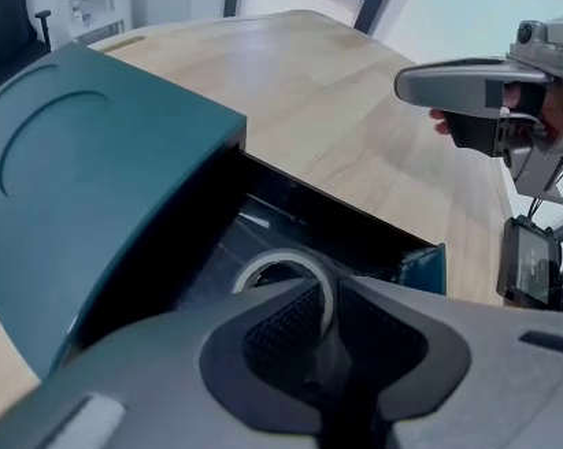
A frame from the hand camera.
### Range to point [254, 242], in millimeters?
159 millimeters

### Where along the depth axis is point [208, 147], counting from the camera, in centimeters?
10.0 centimeters

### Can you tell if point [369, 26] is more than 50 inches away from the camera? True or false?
false

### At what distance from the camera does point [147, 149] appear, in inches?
3.7 inches

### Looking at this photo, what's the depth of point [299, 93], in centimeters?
24.4 centimeters

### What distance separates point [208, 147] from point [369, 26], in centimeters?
103.4 centimeters

